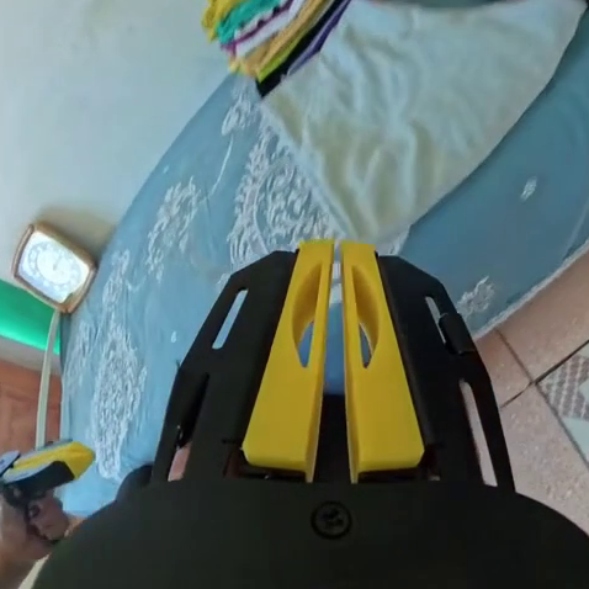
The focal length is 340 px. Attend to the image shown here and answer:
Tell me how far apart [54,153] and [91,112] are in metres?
0.285

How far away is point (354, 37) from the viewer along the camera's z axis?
0.531m

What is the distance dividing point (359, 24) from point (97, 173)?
1.407 metres

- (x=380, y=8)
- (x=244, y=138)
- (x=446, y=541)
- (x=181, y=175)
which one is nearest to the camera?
(x=446, y=541)

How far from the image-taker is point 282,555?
4.6 centimetres

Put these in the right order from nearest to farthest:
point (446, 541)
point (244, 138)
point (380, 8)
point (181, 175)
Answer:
point (446, 541)
point (380, 8)
point (244, 138)
point (181, 175)

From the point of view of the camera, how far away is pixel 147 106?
4.063 ft

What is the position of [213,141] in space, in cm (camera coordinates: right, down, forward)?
(-26.2, -47.1, 99.8)

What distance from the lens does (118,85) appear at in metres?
1.112

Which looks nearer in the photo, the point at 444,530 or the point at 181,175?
the point at 444,530

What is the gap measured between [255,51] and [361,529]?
867 mm

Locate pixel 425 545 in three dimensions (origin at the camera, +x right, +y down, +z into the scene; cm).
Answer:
(1.9, 4.1, 4.5)

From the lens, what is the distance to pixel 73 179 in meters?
1.425

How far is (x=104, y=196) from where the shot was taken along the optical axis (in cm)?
156.2

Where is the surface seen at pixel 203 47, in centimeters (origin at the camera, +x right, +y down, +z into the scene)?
(-36.8, -91.1, 107.0)

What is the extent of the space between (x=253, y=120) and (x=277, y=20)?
26.2cm

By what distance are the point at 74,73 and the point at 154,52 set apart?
1.064 ft

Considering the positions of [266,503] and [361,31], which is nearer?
[266,503]

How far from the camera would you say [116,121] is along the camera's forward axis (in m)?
1.252

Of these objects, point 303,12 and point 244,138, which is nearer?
point 303,12

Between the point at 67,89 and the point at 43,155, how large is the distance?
1.228 ft

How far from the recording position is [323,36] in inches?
24.71

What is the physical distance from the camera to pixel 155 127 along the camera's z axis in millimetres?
1334
